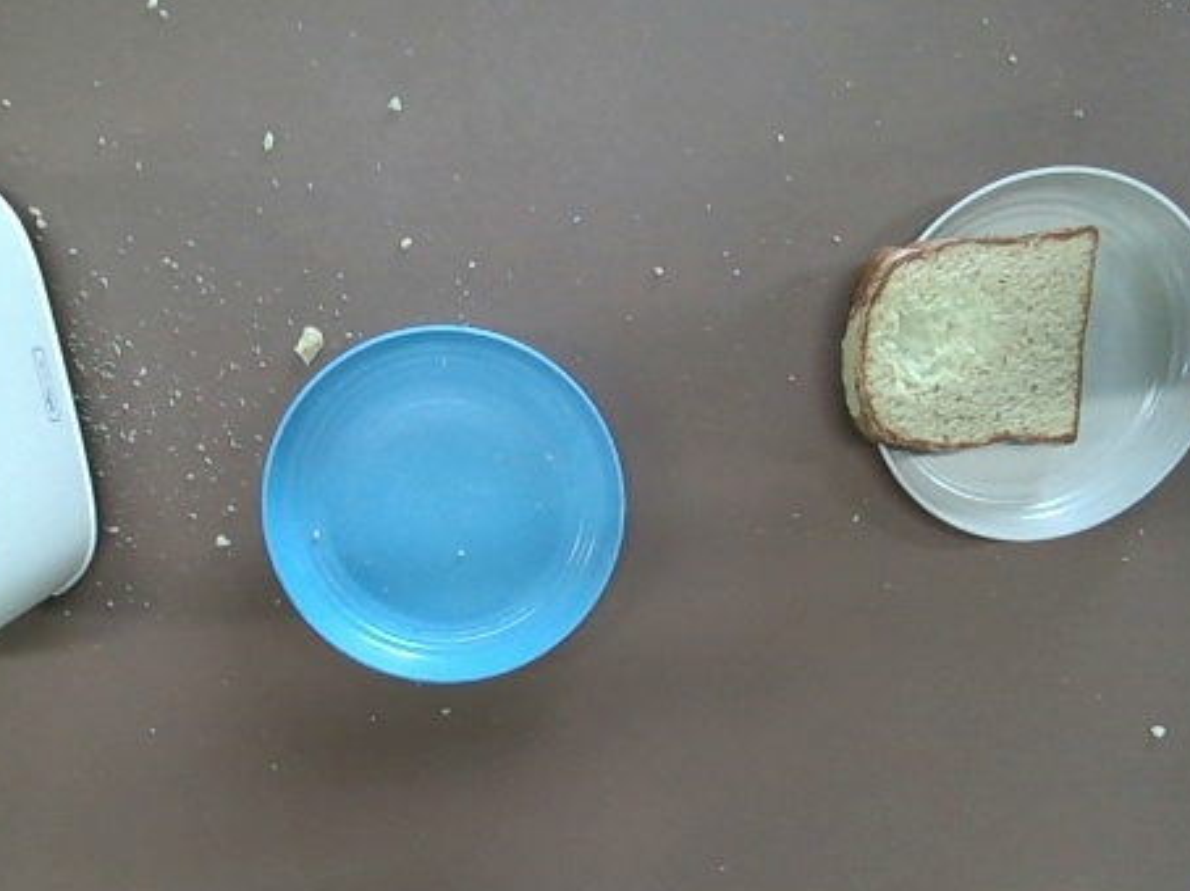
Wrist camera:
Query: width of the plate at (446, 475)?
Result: 7.8 inches
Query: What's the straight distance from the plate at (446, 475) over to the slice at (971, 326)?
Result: 11.3 inches
